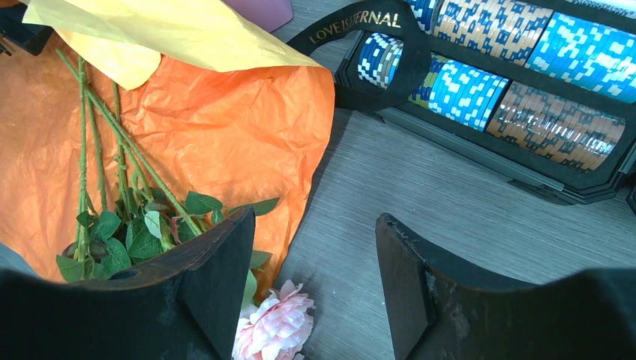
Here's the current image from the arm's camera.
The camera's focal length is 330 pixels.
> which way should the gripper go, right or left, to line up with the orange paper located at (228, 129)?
left
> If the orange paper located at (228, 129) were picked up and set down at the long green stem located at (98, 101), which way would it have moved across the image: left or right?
left
